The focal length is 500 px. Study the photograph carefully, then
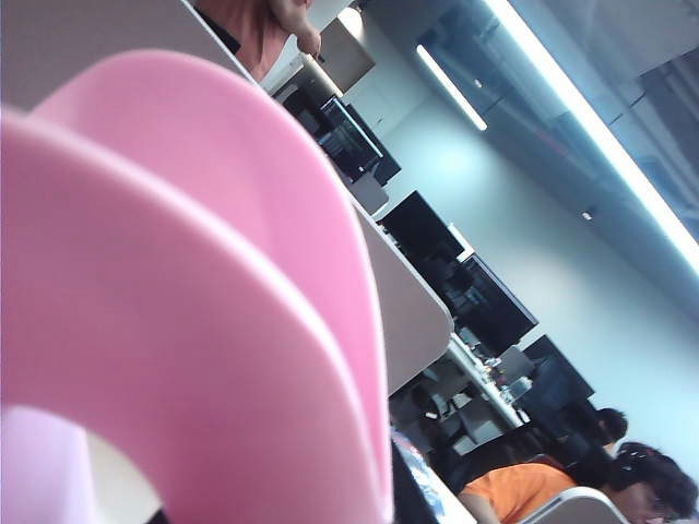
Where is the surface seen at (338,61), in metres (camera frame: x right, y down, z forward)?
(-0.193, -2.174, 5.448)

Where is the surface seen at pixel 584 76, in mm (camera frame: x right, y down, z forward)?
(1623, -1300, 3537)

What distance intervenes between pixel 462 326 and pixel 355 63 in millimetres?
3272

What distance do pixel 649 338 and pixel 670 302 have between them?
351 mm

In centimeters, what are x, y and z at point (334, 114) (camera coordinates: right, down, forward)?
(-14.8, -103.5, 351.3)

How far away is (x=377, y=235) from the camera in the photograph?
472 mm

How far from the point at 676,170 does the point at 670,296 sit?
1.226 meters

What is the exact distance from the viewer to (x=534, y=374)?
356.6 centimetres

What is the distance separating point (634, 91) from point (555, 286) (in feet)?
5.961

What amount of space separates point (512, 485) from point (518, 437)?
108.7 cm

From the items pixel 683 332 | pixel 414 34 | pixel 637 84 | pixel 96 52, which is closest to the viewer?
pixel 96 52

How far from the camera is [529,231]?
473.7 centimetres

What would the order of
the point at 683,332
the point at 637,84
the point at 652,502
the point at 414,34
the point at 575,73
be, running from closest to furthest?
1. the point at 652,502
2. the point at 637,84
3. the point at 575,73
4. the point at 683,332
5. the point at 414,34

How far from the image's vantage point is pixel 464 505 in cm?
136.0

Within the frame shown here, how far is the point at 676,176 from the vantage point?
350.0cm

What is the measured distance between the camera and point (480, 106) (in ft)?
17.027

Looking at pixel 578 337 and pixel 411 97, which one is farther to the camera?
pixel 411 97

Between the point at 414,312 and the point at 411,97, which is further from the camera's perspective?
the point at 411,97

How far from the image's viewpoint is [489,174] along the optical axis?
502.4 centimetres

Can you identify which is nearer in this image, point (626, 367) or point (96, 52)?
point (96, 52)

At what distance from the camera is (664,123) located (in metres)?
3.289

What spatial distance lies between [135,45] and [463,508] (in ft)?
4.025

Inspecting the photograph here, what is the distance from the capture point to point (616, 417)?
9.557 ft
